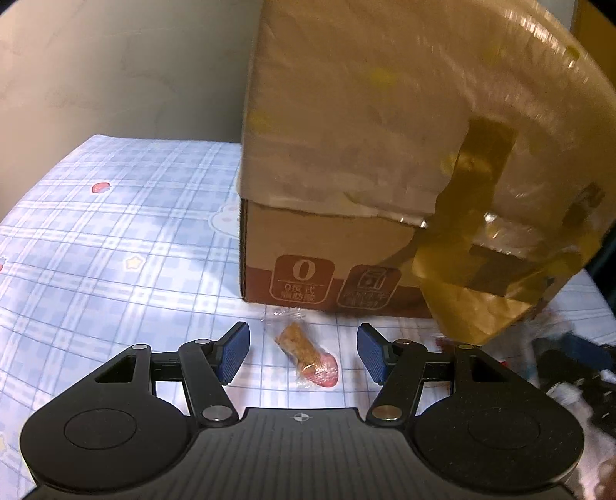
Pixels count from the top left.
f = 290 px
How much is the distance from the spot at pixel (133, 230) to the spot at pixel (413, 349)? (in inches) Roughly is fine. Digits only. -> 10
Is it more than 11 inches from the camera to the spot at pixel (270, 112)? Reply YES or NO. -> NO.
Range to the spot at pixel (420, 349)? (in inches) Roughly is fine. Digits only. -> 4
Depth order question: does the spot at pixel (183, 193) come after the spot at pixel (129, 72) going away from the camera? Reply YES or NO. -> NO.
Estimate how far the spot at pixel (420, 349) lies from the spot at pixel (270, 112) in the physical scene. (in inches) Roughly is fine. Digits only. -> 4
please estimate depth for the spot at pixel (361, 105)
(in inches) Roughly is fine. Digits only. -> 4
Who's farther from the camera here, the spot at pixel (133, 230) or the spot at pixel (413, 349)? -> spot at pixel (133, 230)
Could you tell me how far apart the spot at pixel (129, 72) and the spot at pixel (183, 193) really are? (in inches) Roughly is fine. Digits only. -> 30
